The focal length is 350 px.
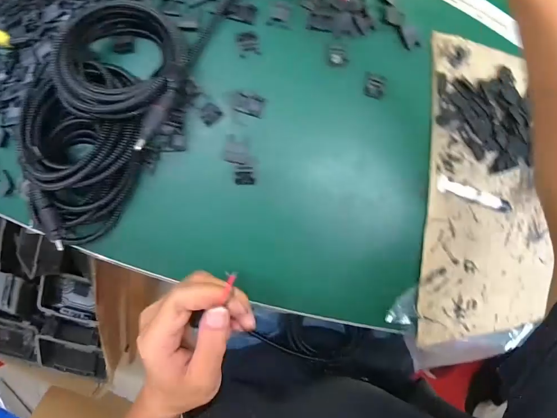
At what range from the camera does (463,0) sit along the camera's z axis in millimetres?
340

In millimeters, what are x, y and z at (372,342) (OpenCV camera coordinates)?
(127, 185, 440)

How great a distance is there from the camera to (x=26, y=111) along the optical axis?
0.859 feet

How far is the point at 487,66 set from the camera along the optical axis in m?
0.342

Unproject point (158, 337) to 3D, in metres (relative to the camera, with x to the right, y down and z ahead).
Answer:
(-0.080, 0.084, 0.208)

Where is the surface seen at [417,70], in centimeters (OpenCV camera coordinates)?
(15.2, -15.4, 34.0)

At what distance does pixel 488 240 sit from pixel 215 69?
1.217ft

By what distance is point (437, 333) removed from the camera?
36.9cm

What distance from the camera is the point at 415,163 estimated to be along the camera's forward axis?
35.1 cm

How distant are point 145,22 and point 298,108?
186mm

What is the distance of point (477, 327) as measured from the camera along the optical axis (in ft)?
1.244

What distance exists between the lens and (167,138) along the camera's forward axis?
32.2cm

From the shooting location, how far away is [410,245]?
363mm

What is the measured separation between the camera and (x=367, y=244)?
1.181ft
